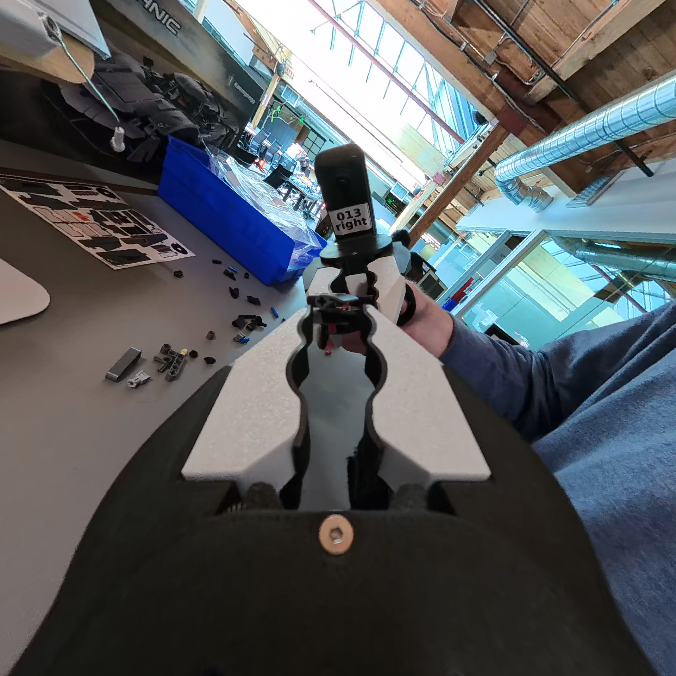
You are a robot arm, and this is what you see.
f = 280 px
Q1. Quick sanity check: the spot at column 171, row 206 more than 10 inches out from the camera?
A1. Yes

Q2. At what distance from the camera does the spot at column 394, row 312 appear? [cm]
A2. 19.3 centimetres

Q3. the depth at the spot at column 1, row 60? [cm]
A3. 16.0 centimetres

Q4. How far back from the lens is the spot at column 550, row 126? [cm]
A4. 329.9 centimetres

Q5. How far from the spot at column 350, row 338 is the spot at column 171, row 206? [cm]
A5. 46.1 centimetres

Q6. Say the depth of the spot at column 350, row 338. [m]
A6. 0.299 metres

